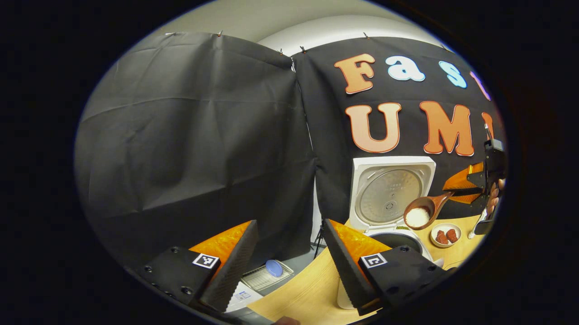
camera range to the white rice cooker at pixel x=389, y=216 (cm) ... 34.4
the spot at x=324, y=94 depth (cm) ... 91.4
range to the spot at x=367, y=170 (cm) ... 31.1
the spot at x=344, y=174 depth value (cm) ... 97.1
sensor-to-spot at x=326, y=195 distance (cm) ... 108.2
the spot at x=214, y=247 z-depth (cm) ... 8.3
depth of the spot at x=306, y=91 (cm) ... 97.8
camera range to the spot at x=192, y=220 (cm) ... 41.0
